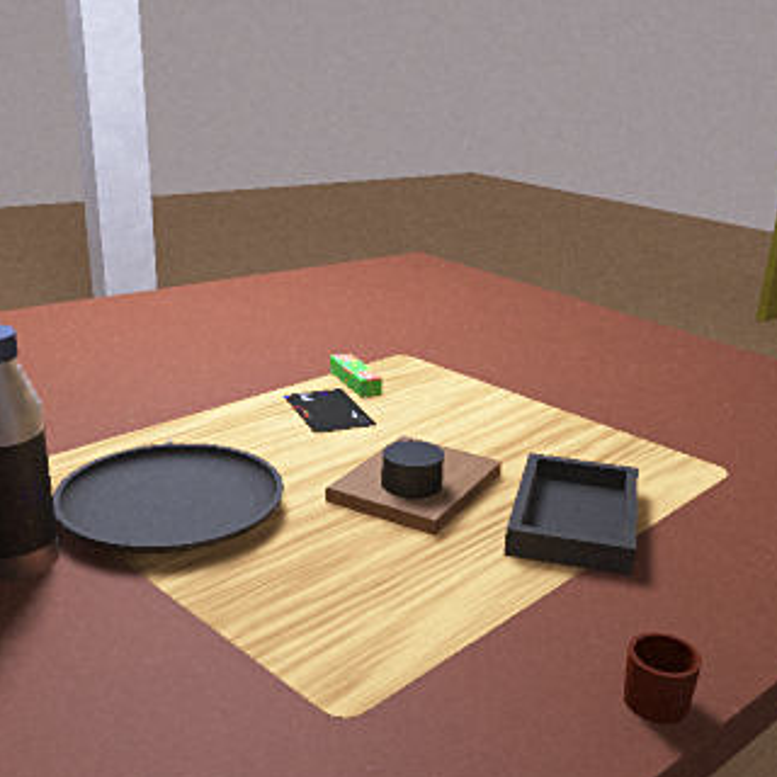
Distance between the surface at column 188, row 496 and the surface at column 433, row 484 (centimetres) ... 16
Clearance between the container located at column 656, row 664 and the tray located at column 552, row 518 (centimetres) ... 10
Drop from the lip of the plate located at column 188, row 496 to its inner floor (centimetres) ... 1
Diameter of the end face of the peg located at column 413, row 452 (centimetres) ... 4
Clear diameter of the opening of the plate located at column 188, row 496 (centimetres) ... 14
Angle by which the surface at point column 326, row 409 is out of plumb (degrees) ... 90
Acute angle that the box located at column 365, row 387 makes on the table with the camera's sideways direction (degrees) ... 64
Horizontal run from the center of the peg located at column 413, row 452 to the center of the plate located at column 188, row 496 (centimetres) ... 16
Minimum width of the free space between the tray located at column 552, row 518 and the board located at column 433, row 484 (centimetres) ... 2
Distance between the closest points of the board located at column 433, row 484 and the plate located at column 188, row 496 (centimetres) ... 3
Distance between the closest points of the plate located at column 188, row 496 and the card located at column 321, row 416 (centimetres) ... 8
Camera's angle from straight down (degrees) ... 69
